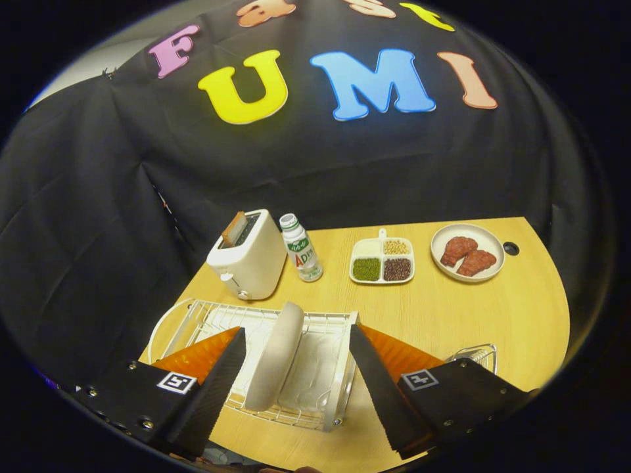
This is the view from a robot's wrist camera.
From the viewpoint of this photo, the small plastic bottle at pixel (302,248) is 46.3 centimeters away.
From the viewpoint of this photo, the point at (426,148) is 58.6 centimeters away.
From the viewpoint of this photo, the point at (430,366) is 7.9 centimeters away.
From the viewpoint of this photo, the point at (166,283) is 85.5 centimeters away.
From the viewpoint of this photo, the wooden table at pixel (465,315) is 33.8 centimeters away.
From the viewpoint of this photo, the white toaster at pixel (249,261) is 44.0 centimeters away.
